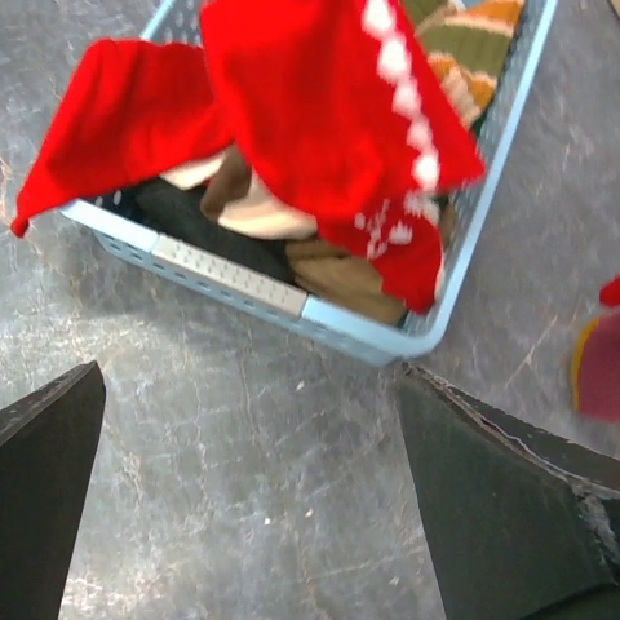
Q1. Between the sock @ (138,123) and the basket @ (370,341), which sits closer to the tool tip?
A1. The basket.

